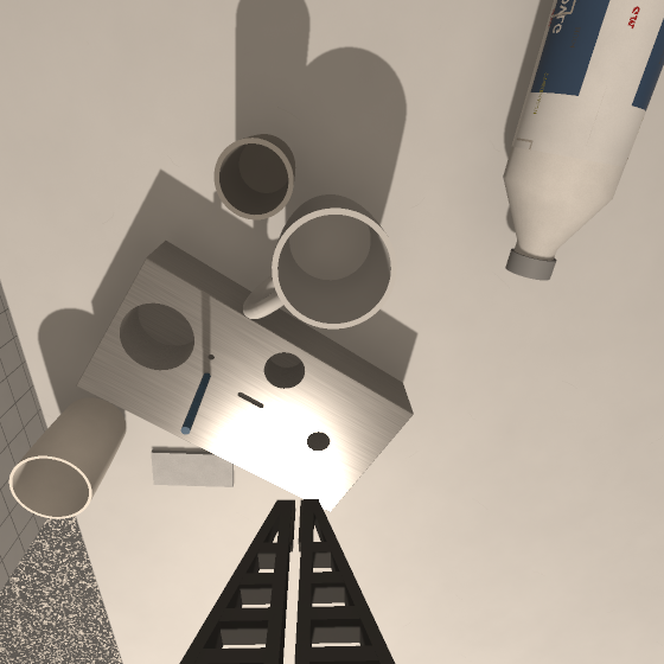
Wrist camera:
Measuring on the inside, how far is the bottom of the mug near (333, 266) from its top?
75mm.
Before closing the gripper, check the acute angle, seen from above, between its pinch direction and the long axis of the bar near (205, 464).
5°.
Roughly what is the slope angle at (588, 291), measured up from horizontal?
0°.
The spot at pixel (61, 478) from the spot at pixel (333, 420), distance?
216mm.
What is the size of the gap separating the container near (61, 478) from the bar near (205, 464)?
25mm.
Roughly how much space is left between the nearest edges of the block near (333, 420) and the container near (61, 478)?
34mm.
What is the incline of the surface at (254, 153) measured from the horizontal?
0°.
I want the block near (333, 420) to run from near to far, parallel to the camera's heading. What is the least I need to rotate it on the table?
51°.
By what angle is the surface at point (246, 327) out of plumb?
90°.
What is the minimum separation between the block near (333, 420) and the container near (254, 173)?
62mm.
